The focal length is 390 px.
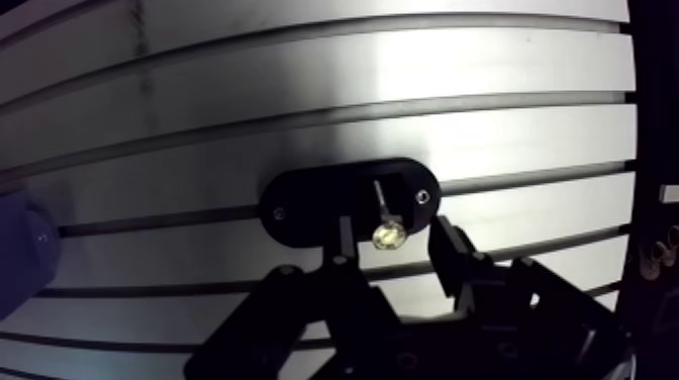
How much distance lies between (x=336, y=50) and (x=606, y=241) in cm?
23.7

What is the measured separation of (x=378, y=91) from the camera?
211 millimetres

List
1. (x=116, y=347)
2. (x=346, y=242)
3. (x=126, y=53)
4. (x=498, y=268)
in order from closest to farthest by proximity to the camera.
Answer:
(x=498, y=268), (x=346, y=242), (x=126, y=53), (x=116, y=347)

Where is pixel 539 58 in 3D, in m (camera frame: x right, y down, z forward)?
(0.133, -0.084, 0.203)

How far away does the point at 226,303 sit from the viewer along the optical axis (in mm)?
247

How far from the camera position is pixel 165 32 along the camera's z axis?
20.2cm

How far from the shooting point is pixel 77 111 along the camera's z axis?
214 mm

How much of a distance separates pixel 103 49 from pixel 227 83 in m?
0.089

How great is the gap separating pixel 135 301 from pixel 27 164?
0.132m

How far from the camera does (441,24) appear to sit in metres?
0.206

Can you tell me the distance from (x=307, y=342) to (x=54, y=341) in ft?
0.766

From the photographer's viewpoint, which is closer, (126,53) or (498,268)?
(498,268)

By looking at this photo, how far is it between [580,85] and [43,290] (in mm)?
433

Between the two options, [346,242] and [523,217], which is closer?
[346,242]

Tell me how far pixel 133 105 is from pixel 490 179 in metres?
0.227

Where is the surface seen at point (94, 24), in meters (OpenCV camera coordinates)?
(-0.148, -0.108, 0.199)

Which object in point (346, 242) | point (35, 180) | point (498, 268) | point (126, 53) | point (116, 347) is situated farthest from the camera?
point (116, 347)

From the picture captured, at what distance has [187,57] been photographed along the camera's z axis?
0.694ft

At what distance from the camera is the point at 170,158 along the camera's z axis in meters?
0.222

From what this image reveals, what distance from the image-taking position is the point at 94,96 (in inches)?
8.32

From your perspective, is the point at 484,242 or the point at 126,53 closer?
the point at 126,53

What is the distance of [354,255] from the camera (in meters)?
0.142

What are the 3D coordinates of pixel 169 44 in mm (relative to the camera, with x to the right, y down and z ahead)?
(-92, -88, 204)
